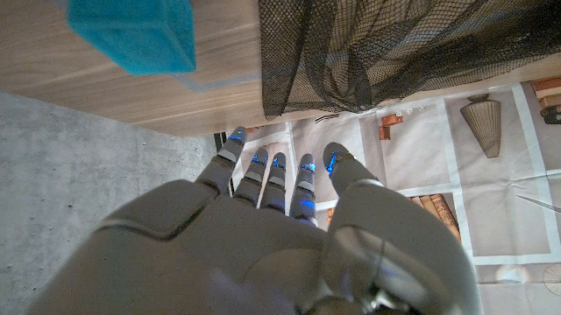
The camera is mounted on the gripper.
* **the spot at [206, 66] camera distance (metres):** 0.254
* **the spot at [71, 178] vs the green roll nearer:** Not in this picture.
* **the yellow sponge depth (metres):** Yellow sponge not found.
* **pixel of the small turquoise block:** [136, 32]
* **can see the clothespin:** No.
